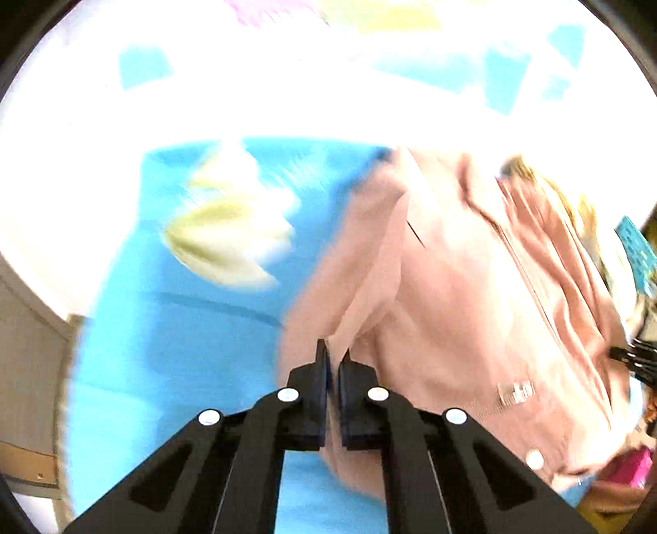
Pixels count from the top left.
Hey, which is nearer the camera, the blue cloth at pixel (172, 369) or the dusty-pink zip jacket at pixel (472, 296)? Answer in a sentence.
The blue cloth is closest.

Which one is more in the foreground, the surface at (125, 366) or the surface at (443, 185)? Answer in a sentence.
It looks like the surface at (125, 366) is nearer.

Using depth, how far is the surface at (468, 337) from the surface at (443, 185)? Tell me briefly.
Best guess: 23.5 cm.

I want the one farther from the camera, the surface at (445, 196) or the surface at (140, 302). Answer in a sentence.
The surface at (445, 196) sits farther back.

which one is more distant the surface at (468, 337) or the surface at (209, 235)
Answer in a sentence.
The surface at (209, 235) sits farther back.

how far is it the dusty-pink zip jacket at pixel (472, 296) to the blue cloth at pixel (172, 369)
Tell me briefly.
Roughly 27.1 cm in a straight line.

